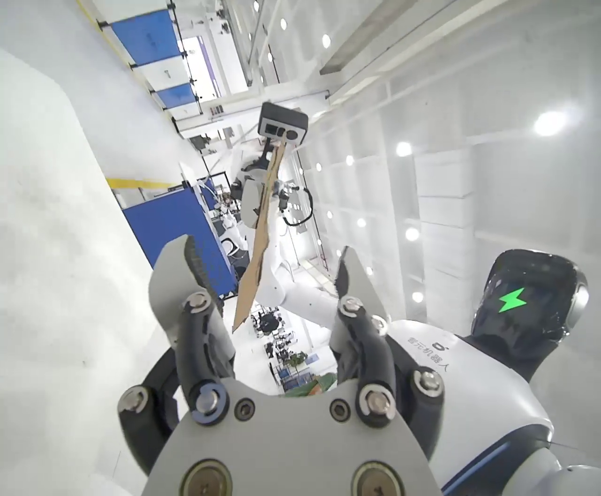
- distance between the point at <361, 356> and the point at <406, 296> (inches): 271.5
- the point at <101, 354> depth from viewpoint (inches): 13.4
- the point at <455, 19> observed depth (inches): 124.2
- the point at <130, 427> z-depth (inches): 2.5
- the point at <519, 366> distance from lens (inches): 15.1
